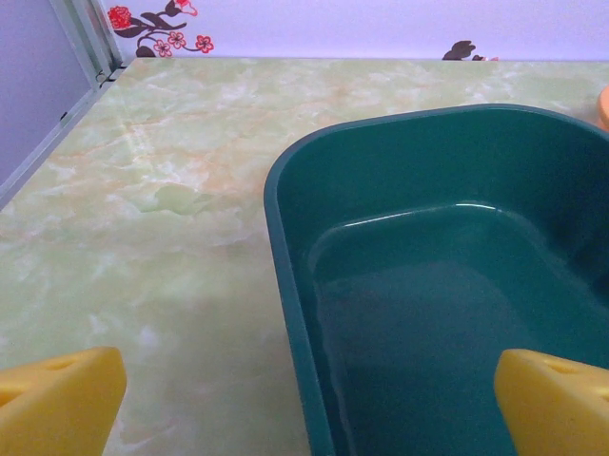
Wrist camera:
### From the camera's point of view, is the point at <588, 385> more than 3 centimetres away? Write 1 for yes and 0 for no.
1

### Does the point at <520, 356> appear deeper in the image than the point at <221, 288>? Write 1 for yes and 0 for no.
0

### Identify the one closer to the camera: the point at <49, 256> or the point at <56, 47>. Answer in a sentence.
That would be the point at <49, 256>.

### Length of the straight line joining the point at <344, 15> and the point at <588, 385>? Tell me briefly.
~40.5 centimetres

### Check if the point at <344, 15> is closer to camera than the point at <85, 127>. Write 1 for yes and 0 for no.
0

### Any idea how far the point at <221, 288> is from the point at <85, 127>? Answer in a sentence.
It's about 21.1 centimetres.

